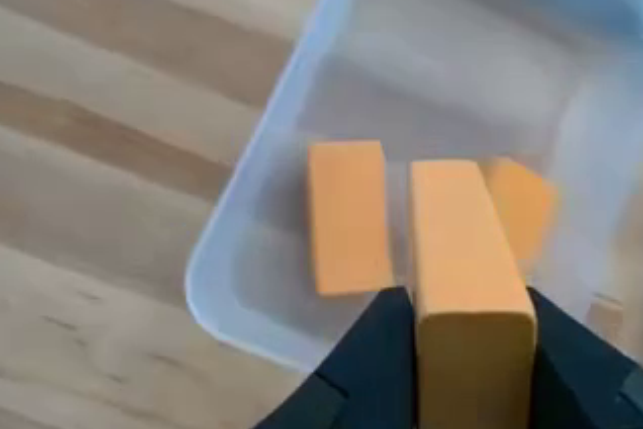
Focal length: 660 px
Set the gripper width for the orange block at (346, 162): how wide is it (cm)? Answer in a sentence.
The width of the orange block at (346, 162) is 3.0 centimeters.
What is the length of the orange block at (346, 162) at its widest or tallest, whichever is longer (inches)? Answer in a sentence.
Physically, the orange block at (346, 162) is about 2.4 inches in length.
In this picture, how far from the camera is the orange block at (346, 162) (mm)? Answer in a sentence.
Seen from the camera, the orange block at (346, 162) lies at a depth of 267 millimeters.
